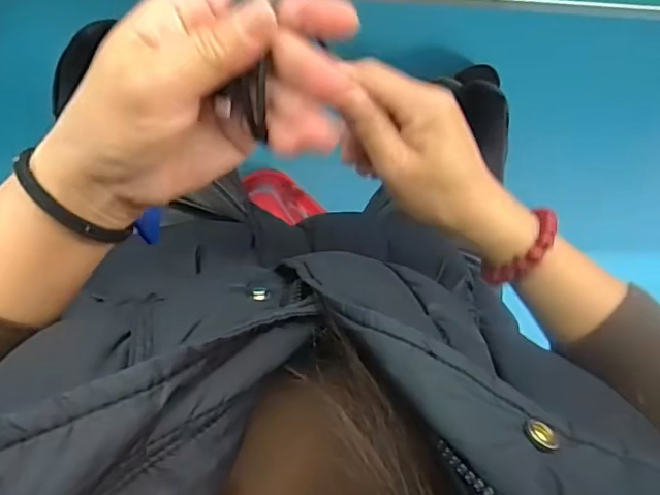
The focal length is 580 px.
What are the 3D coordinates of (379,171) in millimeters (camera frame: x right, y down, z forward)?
(28, -42, 314)

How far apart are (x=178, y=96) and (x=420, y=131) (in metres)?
0.133

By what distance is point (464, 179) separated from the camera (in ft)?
1.004

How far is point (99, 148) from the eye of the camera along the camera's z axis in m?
0.234

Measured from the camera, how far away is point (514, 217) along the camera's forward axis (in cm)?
31.8

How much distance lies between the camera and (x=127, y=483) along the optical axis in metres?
0.150

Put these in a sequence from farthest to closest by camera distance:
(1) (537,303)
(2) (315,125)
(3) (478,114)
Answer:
1. (3) (478,114)
2. (1) (537,303)
3. (2) (315,125)

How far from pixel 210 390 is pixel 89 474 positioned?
1.68 inches

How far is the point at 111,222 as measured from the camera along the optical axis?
0.272m

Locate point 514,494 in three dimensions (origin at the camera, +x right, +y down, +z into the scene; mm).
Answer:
(53, 70, 163)

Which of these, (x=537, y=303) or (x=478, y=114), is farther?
(x=478, y=114)

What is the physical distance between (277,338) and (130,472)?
0.202 ft

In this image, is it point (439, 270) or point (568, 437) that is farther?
point (439, 270)

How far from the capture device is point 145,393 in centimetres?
14.3

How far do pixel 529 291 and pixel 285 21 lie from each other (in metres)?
0.216

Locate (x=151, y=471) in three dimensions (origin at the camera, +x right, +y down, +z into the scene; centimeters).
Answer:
(-4.6, 5.8, 15.4)

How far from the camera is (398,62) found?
902mm

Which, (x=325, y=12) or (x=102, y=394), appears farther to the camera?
(x=325, y=12)

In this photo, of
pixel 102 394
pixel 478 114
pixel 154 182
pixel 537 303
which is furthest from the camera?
pixel 478 114

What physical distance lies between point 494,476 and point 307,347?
74 millimetres

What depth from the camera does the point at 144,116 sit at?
0.741 ft

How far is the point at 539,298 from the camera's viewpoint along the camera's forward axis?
34.4 centimetres

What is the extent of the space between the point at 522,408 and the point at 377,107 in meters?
0.178
